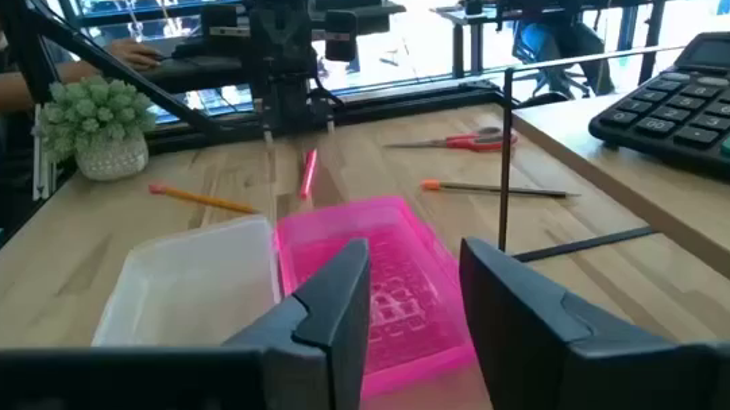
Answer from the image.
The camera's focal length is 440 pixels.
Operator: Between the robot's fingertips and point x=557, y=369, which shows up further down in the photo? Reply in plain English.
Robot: Point x=557, y=369 is further down in the photo.
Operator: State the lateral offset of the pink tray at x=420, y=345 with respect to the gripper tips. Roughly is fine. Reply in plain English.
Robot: Approximately 2 cm to the right.
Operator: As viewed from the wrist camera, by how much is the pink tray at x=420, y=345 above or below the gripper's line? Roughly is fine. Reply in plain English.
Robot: I'd say 17 cm down.
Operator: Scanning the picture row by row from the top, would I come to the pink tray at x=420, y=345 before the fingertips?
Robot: No.
